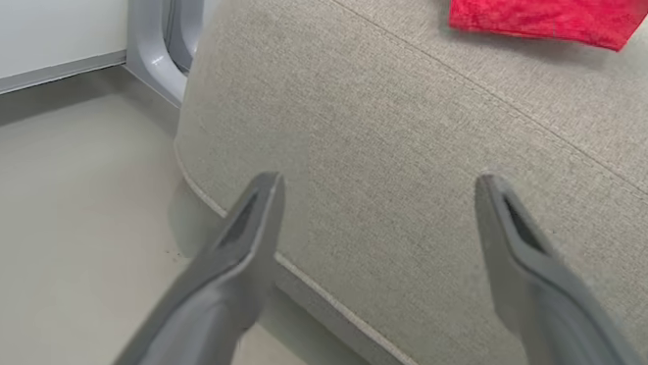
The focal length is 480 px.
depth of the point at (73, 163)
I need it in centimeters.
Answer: Its depth is about 57.2 centimeters.
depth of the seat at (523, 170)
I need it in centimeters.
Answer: Its depth is about 28.1 centimeters.
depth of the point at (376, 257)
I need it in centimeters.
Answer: Its depth is about 34.9 centimeters.
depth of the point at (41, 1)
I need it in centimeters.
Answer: Its depth is about 50.5 centimeters.
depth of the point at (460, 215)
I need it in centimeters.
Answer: Its depth is about 30.0 centimeters.
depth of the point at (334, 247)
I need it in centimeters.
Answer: Its depth is about 37.0 centimeters.
